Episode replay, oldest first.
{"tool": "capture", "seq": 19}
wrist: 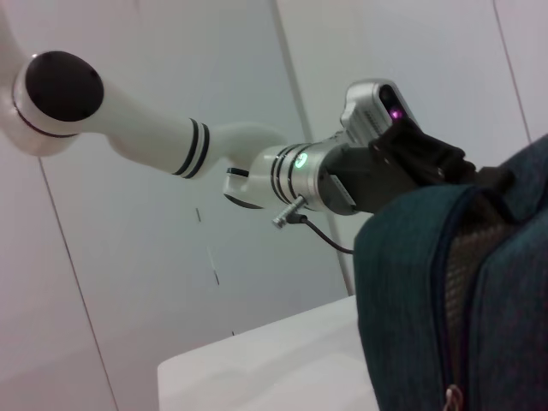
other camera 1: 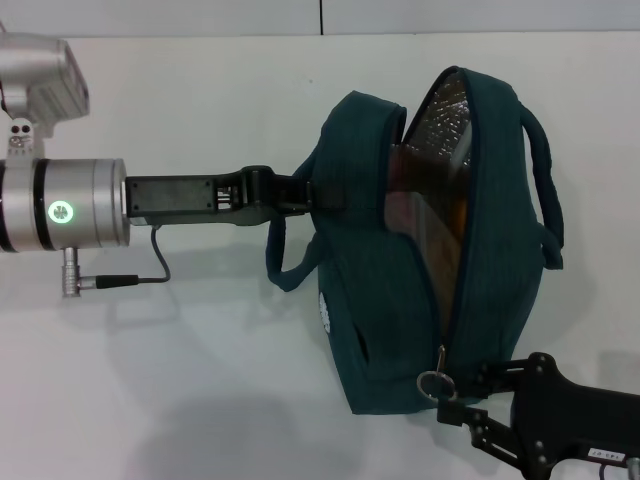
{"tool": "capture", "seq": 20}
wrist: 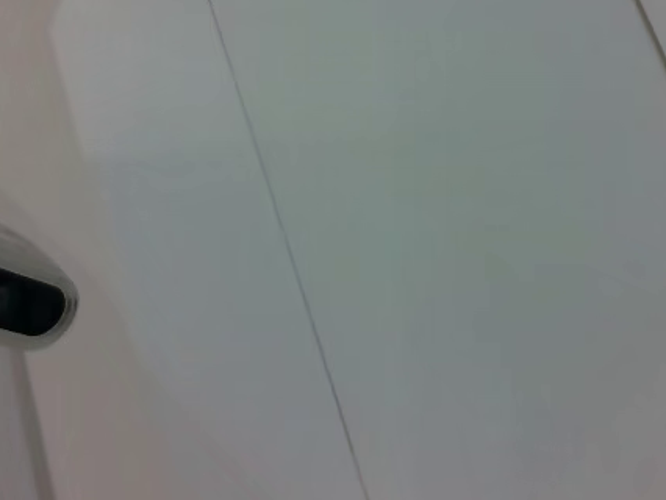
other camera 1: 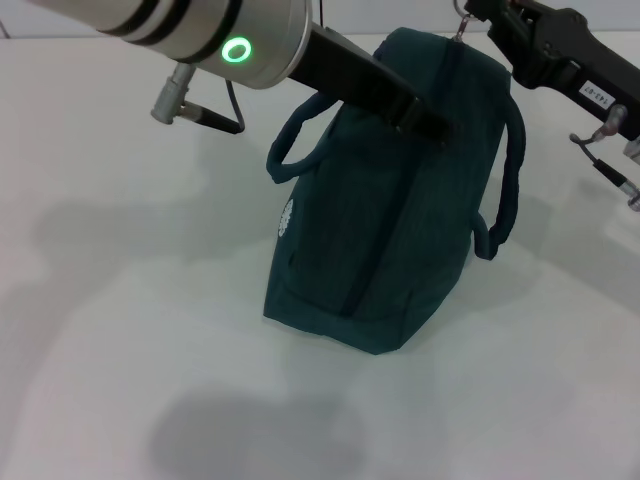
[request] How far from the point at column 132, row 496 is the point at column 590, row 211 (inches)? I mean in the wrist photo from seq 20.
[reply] I get 28.8 inches.
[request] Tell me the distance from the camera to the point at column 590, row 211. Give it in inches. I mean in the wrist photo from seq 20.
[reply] Its depth is about 19.1 inches.
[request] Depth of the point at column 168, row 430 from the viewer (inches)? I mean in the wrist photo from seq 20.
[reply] It's roughly 37.8 inches from the lens.
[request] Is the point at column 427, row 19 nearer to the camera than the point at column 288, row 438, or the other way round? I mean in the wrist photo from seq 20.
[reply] The point at column 427, row 19 sits closer.
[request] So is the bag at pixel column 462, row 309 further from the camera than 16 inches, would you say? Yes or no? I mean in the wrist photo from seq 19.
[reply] no
